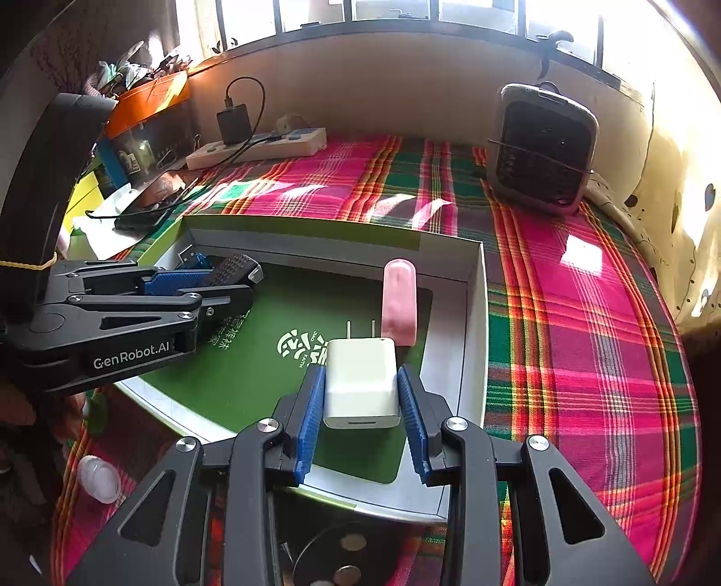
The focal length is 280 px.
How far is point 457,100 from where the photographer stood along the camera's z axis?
1.094 feet

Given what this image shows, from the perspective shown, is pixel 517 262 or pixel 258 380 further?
pixel 517 262

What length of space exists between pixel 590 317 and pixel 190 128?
784mm

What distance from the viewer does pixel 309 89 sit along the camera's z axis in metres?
0.384

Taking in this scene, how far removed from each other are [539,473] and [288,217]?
0.191 meters

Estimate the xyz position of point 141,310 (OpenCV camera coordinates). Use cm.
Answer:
(-9.3, 0.4, 9.3)

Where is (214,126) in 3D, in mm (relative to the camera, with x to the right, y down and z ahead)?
(-328, -402, 477)

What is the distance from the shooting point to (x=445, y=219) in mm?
231

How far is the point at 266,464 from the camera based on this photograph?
0.212 ft

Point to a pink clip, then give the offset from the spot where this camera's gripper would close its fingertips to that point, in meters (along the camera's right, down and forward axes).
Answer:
(399, 302), offset (0.020, -0.036, 0.010)

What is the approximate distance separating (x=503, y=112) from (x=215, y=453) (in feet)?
1.074

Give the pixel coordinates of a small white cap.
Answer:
(99, 478)

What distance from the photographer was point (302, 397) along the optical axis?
0.311ft

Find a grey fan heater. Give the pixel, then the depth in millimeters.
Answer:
[545, 149], 197 millimeters

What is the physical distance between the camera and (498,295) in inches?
6.82

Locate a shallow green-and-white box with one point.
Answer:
(473, 316)

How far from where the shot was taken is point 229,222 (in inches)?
7.73

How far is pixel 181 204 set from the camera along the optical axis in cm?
29.6

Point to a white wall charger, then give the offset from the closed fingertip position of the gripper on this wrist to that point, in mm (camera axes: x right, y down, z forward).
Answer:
(361,383), offset (0, -2, -13)

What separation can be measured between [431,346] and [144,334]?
0.138 metres

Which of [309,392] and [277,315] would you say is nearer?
[309,392]
